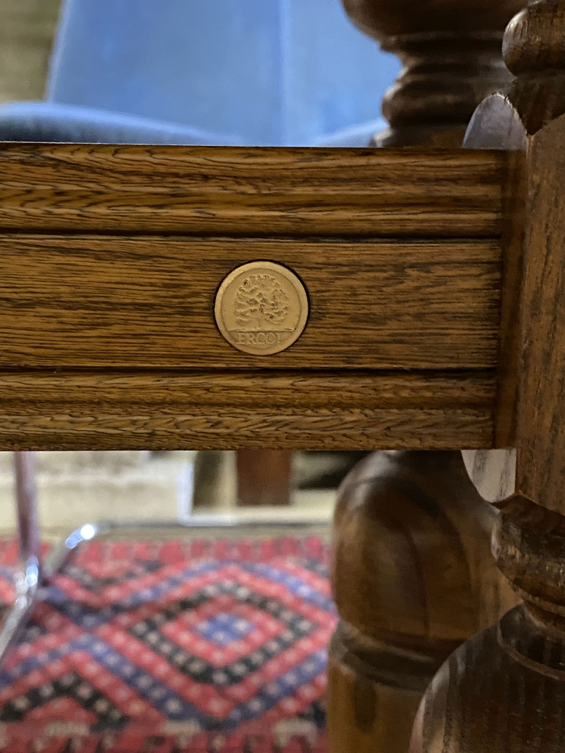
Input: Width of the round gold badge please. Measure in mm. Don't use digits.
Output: Twenty millimetres
